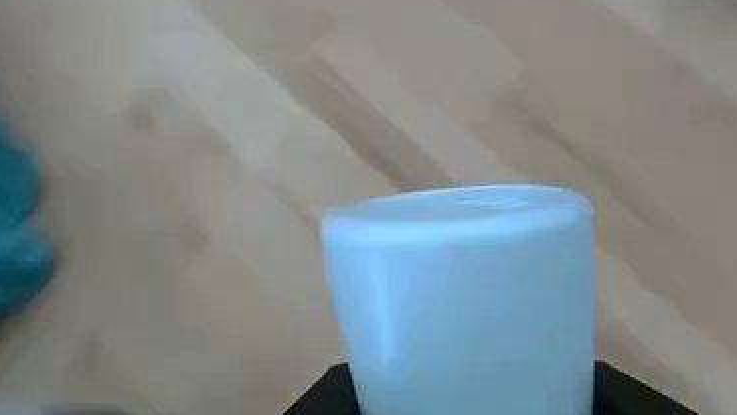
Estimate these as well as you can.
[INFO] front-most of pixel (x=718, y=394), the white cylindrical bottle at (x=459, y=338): white cylindrical bottle at (x=459, y=338)
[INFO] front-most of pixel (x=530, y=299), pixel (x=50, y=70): pixel (x=530, y=299)
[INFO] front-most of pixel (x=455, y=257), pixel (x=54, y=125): pixel (x=455, y=257)
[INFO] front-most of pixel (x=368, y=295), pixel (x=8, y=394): pixel (x=368, y=295)
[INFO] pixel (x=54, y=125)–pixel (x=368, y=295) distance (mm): 399
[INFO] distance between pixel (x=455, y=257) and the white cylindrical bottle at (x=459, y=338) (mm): 11
